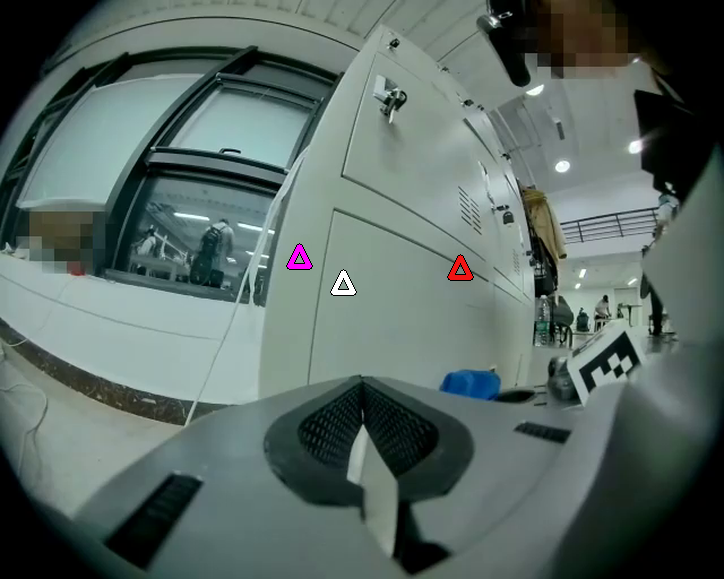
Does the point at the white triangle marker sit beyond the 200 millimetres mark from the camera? no
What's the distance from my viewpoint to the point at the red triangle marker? about 194 millimetres
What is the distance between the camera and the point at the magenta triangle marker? about 100 millimetres
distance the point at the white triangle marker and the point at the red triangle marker about 160 millimetres
